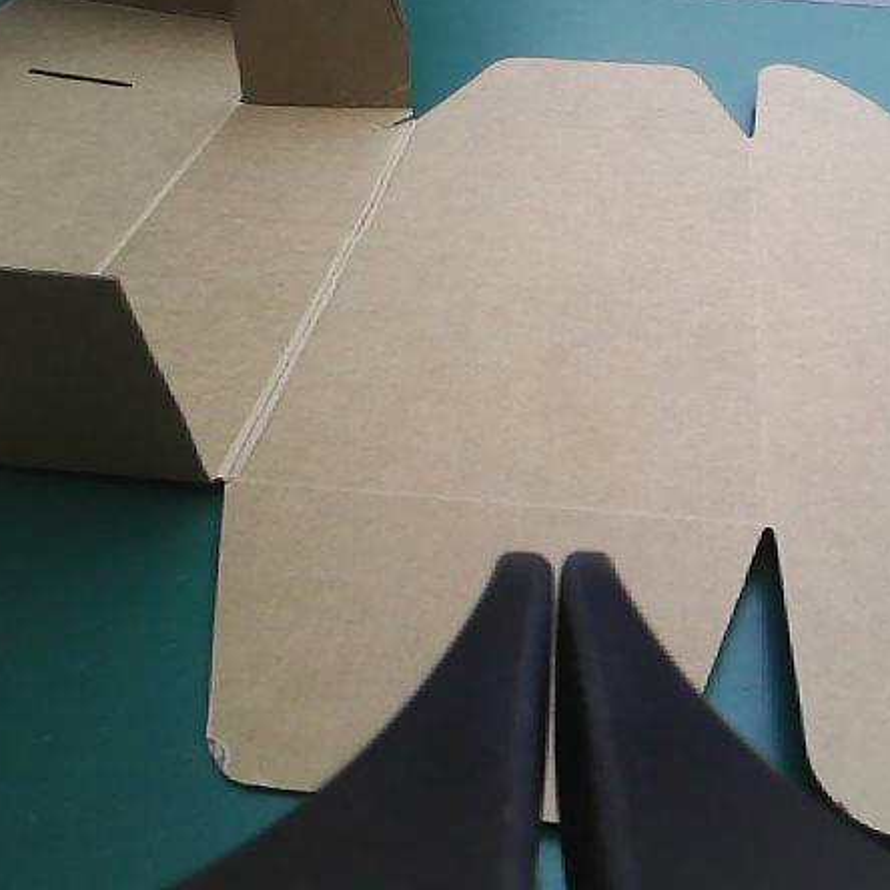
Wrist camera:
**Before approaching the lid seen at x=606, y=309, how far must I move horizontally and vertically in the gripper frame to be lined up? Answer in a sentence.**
The gripper should go 2.5 centimeters to the right and 5.4 centimeters down.

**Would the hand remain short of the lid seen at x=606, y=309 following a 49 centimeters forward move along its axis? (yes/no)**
No

